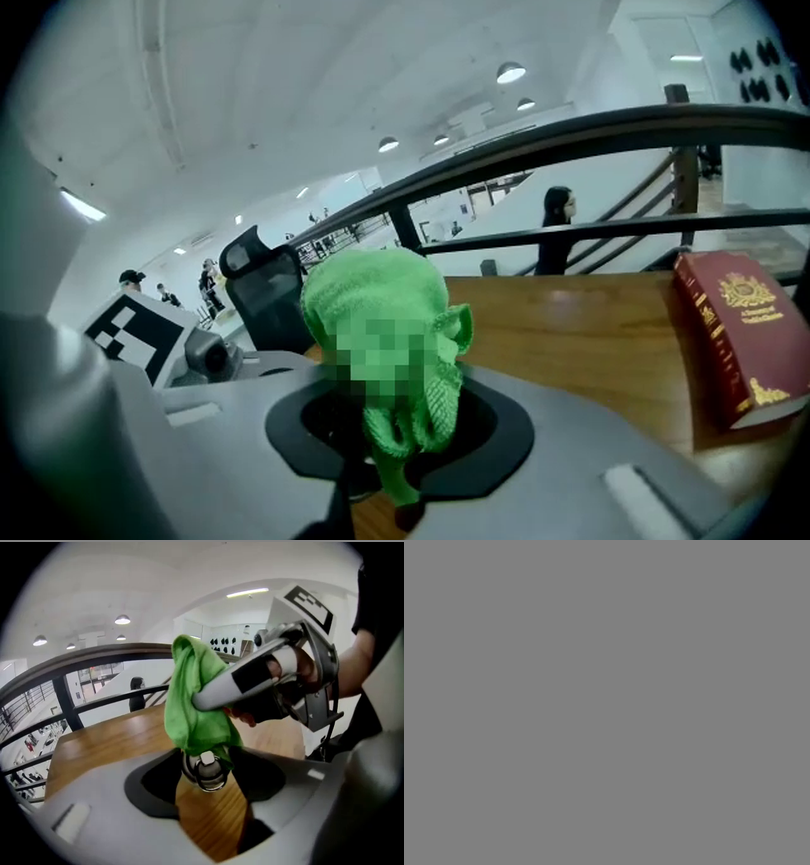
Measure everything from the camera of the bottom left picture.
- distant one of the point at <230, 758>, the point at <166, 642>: The point at <166, 642>
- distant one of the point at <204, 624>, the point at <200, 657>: The point at <204, 624>
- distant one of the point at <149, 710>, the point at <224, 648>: The point at <224, 648>
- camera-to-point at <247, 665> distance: 87mm
